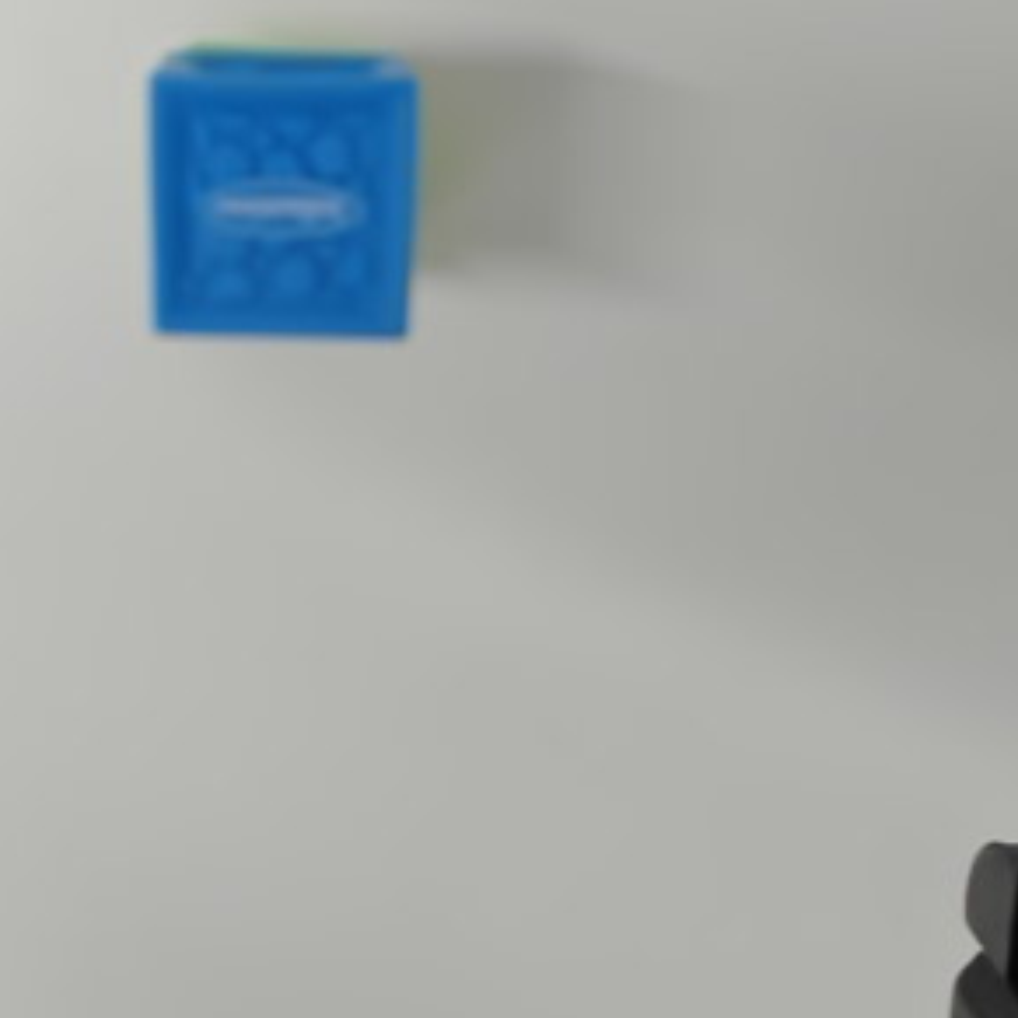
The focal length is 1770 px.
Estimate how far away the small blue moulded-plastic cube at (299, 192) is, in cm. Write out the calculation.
Physical span ≈ 5.2 cm
Endpoints: (155, 192), (414, 192)
Apparent span = 414 - 155 = 259 px
Distance from the camera = focal length * physical span / apparent span = 1770 * 5.2 / 259 = 35.5 cm
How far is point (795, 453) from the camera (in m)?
0.478
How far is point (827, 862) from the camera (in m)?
0.511
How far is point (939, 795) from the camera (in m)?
0.505
